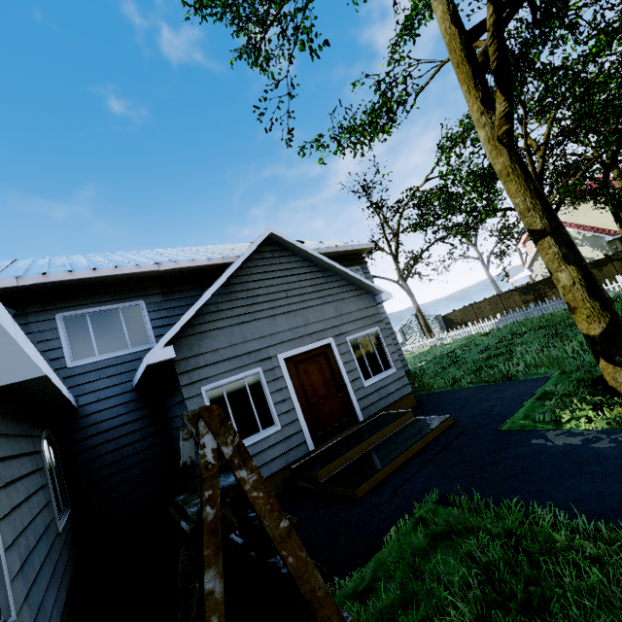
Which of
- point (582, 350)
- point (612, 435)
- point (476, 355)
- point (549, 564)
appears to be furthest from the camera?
point (476, 355)

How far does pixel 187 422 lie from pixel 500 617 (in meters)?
2.80

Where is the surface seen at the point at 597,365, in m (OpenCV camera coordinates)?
(6.22, 1.19, 6.76)

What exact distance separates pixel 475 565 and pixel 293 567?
2.36 metres

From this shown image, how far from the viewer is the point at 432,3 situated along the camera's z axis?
19.9 ft

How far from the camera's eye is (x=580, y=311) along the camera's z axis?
533 cm

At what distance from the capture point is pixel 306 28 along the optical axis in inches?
318

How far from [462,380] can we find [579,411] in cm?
462

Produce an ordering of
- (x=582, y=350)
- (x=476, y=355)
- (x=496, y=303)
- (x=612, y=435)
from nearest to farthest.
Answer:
1. (x=612, y=435)
2. (x=582, y=350)
3. (x=476, y=355)
4. (x=496, y=303)

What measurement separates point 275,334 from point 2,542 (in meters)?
5.26

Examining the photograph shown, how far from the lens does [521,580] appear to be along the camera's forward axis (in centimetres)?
257

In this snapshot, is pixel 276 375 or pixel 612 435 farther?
pixel 276 375

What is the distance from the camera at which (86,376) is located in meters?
7.65

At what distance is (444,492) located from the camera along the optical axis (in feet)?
13.9

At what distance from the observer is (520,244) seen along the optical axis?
35.6m

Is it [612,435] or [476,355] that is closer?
[612,435]

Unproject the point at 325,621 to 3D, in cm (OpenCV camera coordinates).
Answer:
(7, 159, 160)

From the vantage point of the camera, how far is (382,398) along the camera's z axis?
8.48 m

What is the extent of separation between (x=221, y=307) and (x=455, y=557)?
570cm

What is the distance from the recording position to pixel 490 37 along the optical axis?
507cm

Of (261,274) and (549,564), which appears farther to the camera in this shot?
(261,274)

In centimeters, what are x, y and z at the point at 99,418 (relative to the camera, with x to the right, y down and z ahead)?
(-511, 260, 752)

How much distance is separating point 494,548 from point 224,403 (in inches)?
191
